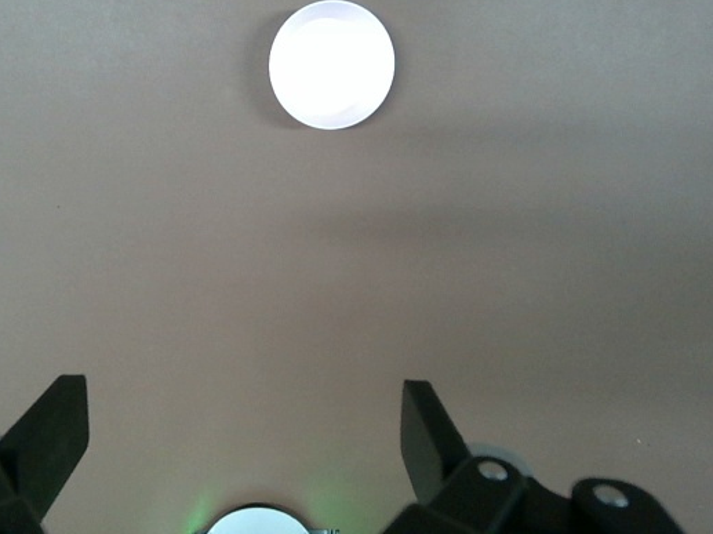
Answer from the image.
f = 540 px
**Question:** What's the range from the camera to the white bowl at (331, 61)? Tell me briefly.
**Answer:** The camera is separated from the white bowl at (331, 61) by 538mm.

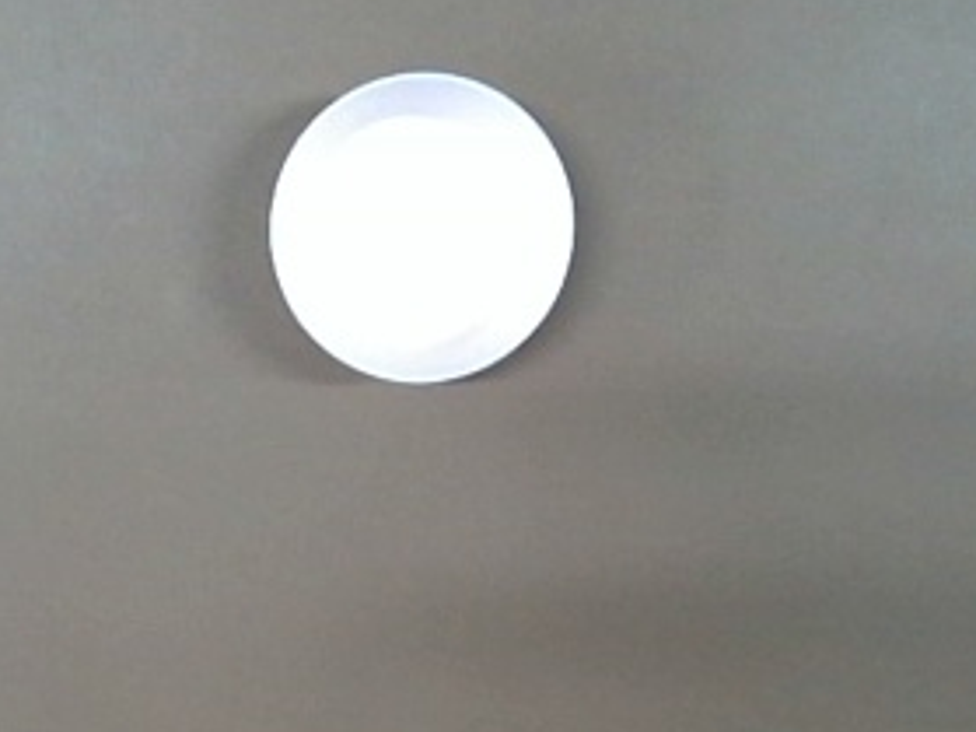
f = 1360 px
**Question:** What's the range from the camera to the white bowl at (425, 211)? Tell me briefly.
**Answer:** The camera is separated from the white bowl at (425, 211) by 565mm.

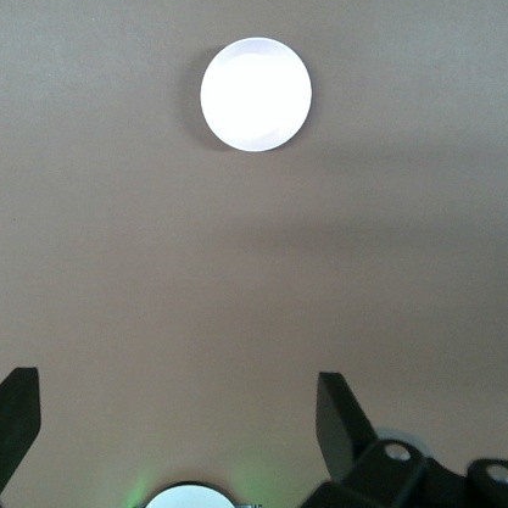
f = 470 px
**Question:** What's the range from the camera to the white bowl at (255, 96)? Tell me briefly.
**Answer:** The camera is separated from the white bowl at (255, 96) by 541mm.

